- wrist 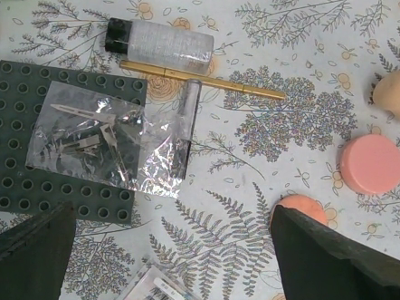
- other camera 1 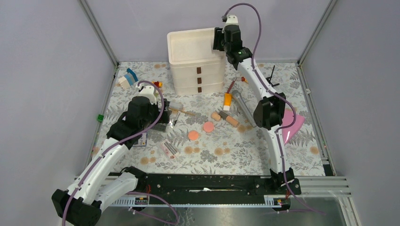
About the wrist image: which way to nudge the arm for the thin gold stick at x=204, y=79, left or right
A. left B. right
B
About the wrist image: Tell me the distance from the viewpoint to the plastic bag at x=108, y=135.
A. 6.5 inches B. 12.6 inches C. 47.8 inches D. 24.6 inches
B
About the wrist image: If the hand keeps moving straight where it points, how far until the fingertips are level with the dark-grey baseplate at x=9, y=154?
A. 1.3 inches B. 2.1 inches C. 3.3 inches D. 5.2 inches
D
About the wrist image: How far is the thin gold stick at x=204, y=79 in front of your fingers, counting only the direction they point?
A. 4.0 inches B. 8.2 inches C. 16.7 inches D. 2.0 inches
B
